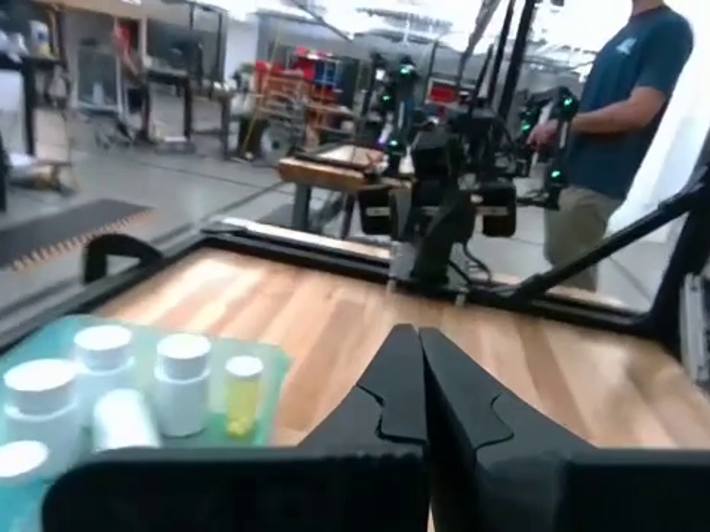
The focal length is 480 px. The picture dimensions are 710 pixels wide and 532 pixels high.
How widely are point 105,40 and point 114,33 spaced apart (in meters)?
0.121

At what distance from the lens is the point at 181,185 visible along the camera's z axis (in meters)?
4.551

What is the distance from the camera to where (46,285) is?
2.398 m

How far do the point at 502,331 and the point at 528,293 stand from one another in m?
0.108

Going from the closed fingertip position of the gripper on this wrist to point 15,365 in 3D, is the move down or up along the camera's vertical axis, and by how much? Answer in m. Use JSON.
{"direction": "down", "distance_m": 0.051}

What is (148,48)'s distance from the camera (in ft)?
16.995

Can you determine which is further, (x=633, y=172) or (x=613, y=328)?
(x=633, y=172)

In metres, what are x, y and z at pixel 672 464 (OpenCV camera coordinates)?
(0.024, 0.015, 0.034)

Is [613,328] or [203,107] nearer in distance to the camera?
[613,328]

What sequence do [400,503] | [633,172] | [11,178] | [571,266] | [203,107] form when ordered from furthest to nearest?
1. [203,107]
2. [11,178]
3. [633,172]
4. [571,266]
5. [400,503]

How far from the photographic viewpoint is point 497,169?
25.07 inches

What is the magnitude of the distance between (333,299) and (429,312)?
0.139m

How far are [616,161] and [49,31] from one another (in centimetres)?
401.6

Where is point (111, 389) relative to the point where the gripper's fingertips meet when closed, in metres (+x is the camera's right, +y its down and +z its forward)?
(-0.196, 0.072, 0.253)

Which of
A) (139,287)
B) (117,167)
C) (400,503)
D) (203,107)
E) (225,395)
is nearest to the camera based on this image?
(400,503)

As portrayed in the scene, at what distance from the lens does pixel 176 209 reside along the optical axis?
388.6 centimetres

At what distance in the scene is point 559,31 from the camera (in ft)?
11.605

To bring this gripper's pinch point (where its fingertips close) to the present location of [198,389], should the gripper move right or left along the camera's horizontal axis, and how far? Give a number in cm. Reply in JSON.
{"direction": "left", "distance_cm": 13.5}

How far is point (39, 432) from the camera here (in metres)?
0.308

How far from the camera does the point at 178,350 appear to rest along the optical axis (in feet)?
1.195

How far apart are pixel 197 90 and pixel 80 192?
201.0 centimetres

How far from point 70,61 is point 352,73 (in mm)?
2963

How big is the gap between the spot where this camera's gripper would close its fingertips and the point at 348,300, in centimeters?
57.4

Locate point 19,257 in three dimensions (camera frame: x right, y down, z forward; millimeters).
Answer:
(-1798, -42, 2641)

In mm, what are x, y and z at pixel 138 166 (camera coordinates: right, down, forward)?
(-2230, -1027, 5041)

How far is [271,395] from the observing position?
1.227 feet

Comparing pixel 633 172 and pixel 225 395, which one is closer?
pixel 225 395
